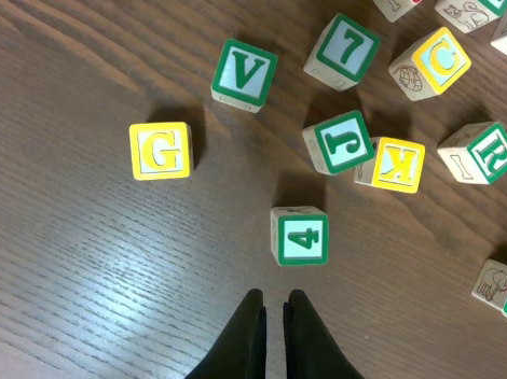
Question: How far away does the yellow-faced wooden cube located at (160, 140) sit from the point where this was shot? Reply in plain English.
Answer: Roughly 188 millimetres from the viewpoint.

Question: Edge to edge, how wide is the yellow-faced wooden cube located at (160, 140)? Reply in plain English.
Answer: The yellow-faced wooden cube located at (160, 140): about 31 millimetres.

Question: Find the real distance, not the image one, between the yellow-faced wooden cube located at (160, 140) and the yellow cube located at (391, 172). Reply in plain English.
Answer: 134 millimetres

